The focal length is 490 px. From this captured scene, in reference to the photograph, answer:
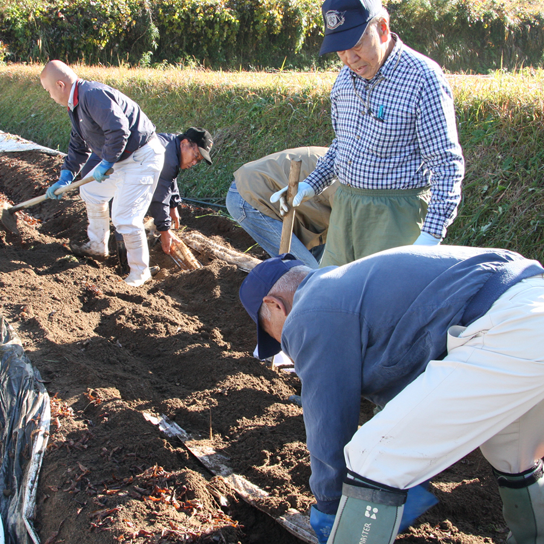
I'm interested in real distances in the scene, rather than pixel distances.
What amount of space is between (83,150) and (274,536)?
401cm

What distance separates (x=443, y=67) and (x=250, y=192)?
1491cm

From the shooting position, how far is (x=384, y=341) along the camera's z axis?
1424 millimetres

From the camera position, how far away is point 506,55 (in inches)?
731

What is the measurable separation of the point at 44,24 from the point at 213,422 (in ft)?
51.3

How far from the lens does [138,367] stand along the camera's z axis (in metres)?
3.15

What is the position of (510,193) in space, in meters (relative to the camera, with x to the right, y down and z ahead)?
(2.07, -0.68, 4.22)

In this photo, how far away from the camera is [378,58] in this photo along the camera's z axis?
7.44 ft

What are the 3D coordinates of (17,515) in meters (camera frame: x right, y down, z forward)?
(-1.06, 1.02, 2.03)

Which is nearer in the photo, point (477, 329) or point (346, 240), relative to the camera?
point (477, 329)

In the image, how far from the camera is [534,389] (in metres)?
1.24

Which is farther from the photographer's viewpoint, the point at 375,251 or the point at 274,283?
the point at 375,251

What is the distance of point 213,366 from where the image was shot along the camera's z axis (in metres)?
3.11

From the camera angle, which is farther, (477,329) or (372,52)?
(372,52)

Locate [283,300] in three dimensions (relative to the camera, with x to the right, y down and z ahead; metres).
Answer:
(0.04, 0.10, 1.62)

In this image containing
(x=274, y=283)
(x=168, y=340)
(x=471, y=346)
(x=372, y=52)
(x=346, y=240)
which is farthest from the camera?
(x=168, y=340)

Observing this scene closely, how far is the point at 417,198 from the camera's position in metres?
2.46

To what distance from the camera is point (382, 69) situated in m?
2.30

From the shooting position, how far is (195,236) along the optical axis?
17.0 feet

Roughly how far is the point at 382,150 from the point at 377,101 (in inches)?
9.0

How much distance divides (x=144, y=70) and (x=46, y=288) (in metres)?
8.31

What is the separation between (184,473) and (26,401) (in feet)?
3.28

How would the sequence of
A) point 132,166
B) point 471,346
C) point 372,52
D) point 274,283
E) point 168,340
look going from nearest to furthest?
point 471,346, point 274,283, point 372,52, point 168,340, point 132,166
